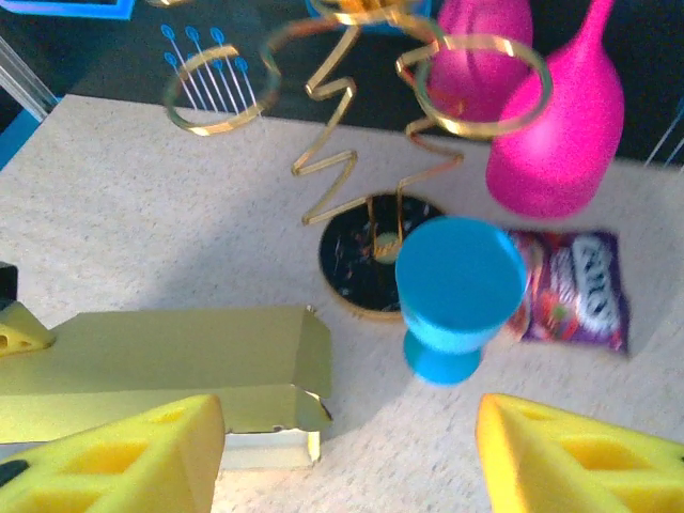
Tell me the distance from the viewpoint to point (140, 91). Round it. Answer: The depth is 65 centimetres.
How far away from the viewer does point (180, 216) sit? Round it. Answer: Roughly 54 centimetres.
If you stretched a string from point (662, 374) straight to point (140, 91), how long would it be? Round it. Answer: approx 76 centimetres
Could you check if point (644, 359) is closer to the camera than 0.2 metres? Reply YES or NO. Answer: NO
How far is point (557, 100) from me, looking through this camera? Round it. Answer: About 25 centimetres.
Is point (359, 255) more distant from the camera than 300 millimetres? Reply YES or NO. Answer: YES
